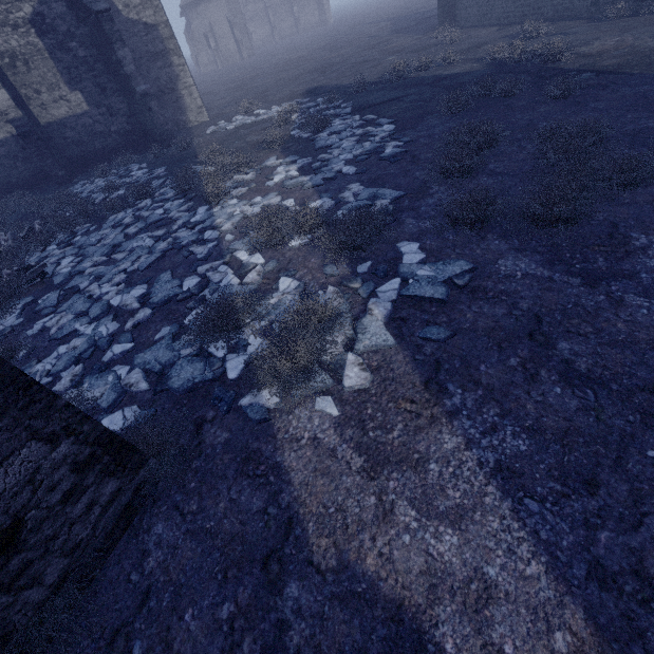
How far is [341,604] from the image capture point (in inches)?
93.4

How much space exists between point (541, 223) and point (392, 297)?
2.25 metres

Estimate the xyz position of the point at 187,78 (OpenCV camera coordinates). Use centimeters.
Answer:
(-718, -1274, 1753)

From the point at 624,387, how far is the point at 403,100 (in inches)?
474

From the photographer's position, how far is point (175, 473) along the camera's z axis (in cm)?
313

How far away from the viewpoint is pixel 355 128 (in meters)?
10.8

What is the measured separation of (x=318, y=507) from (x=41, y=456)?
214cm

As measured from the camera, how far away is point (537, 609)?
2.13 metres

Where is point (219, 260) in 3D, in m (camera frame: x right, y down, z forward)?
(-2.07, -1.27, 6.48)

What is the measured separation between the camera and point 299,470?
3156 mm

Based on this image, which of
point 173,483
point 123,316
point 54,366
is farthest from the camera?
point 123,316

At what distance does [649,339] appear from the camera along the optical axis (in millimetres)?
3258

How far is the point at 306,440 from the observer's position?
3.37m

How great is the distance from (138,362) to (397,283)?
3785 millimetres

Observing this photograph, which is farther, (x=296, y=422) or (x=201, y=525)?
(x=296, y=422)

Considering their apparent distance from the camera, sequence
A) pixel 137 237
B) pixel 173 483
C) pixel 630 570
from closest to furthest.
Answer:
pixel 630 570 < pixel 173 483 < pixel 137 237

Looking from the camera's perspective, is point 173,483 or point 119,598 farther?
point 173,483

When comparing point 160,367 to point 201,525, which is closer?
point 201,525

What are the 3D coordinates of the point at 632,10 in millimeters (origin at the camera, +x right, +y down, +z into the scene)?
(11257, -11690, 12675)

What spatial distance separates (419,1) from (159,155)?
5156 centimetres

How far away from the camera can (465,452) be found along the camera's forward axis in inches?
115

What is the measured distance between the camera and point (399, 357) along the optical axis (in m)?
3.83

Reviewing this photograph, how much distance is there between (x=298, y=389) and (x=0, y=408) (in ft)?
7.38
